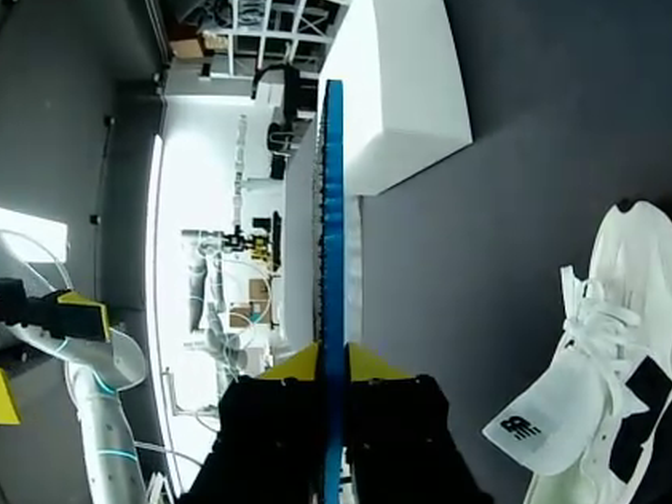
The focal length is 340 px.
Can you tell how far the shoe seen at column 607, row 358 is from the camera, in metres? Roughly is fine. Use a full sentence.
From the lens, the shoe seen at column 607, row 358 is about 0.15 meters away.

What's the extra depth of the surface at column 200, row 13 beyond the surface at column 565, row 362, in metres? Roughly is fine. Use a full sentence.
The depth of the surface at column 200, row 13 exceeds that of the surface at column 565, row 362 by 2.57 meters.

The surface at column 565, row 362 from the shoe seen at column 607, row 358, distance, in metres? Roughly is fine. Use a full sentence.
Between the surface at column 565, row 362 and the shoe seen at column 607, row 358, the distance is 0.03 meters.

From the camera, how far is the surface at column 152, row 42, in metres? Roughly is fine. Use a full sentence.
The image puts the surface at column 152, row 42 at a depth of 3.46 meters.

Please tell me the depth of the surface at column 404, row 211 as seen from the camera. [metres] Roughly is fine. Use a full sentence.
The surface at column 404, row 211 is at a depth of 0.64 meters.

